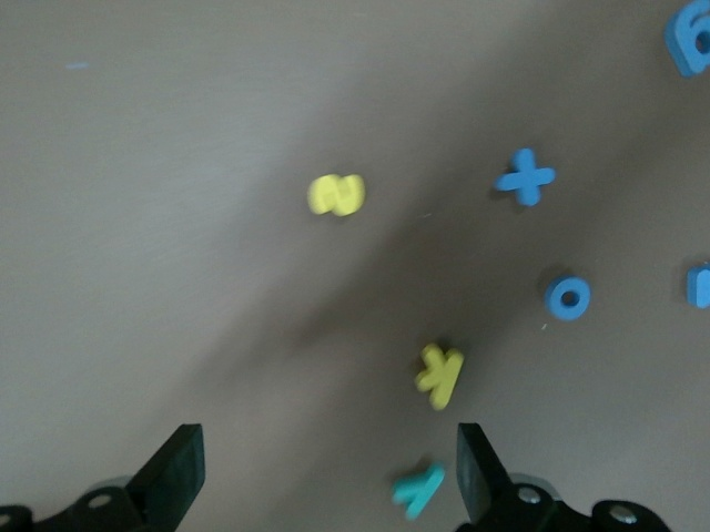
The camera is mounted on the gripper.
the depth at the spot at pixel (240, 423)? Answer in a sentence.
Looking through the camera, the spot at pixel (240, 423) is about 24.6 centimetres away.
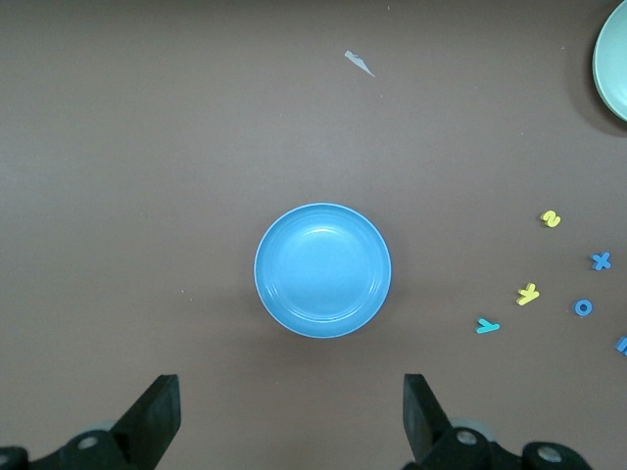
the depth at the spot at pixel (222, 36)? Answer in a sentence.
Looking through the camera, the spot at pixel (222, 36) is about 54.9 centimetres away.
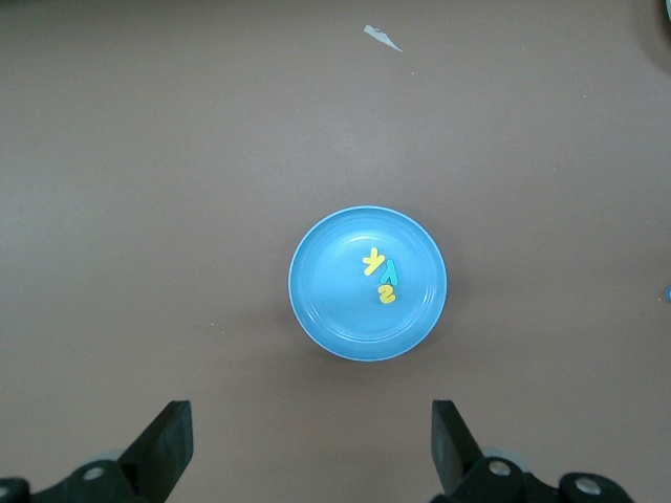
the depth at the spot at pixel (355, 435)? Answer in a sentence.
Looking through the camera, the spot at pixel (355, 435) is about 55.4 centimetres away.
